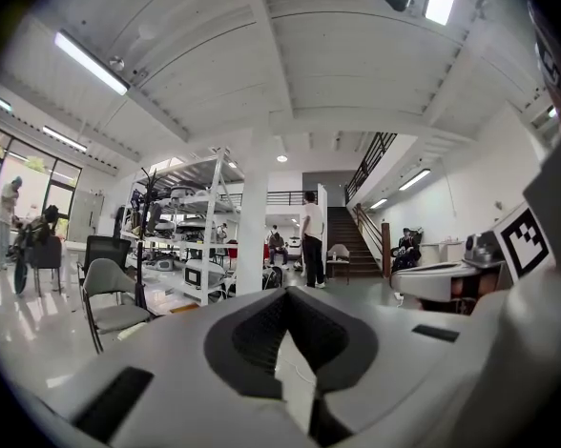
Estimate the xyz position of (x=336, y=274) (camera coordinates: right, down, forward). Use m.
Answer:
(1.279, 1.186, 3.110)

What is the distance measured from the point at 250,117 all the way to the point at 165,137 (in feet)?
5.398

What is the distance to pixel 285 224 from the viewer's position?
7.048 m

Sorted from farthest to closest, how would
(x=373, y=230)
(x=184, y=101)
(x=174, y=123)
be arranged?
(x=373, y=230) → (x=174, y=123) → (x=184, y=101)

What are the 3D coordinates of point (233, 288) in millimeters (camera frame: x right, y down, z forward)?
(-580, 798, 1656)

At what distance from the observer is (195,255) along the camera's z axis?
280.2 cm

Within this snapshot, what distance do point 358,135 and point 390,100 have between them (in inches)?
200.57

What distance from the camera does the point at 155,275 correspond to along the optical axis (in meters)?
1.172

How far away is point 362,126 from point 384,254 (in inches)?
105.40

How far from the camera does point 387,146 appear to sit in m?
2.668

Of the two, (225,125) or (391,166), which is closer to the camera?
(225,125)

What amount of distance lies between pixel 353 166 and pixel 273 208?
14.354 ft

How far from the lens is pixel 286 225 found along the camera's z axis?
7.037 metres

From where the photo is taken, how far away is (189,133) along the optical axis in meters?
1.927

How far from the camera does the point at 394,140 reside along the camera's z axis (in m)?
1.965

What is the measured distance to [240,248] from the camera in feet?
4.750

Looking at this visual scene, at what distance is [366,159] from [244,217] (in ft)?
15.310

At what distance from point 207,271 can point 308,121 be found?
1962 millimetres

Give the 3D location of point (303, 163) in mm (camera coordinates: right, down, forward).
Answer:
(1135, -2945, 6595)

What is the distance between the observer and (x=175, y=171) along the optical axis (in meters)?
1.371

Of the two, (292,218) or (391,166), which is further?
(292,218)

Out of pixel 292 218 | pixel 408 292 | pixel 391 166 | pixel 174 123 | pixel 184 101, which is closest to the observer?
pixel 408 292

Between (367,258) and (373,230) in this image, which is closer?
(367,258)
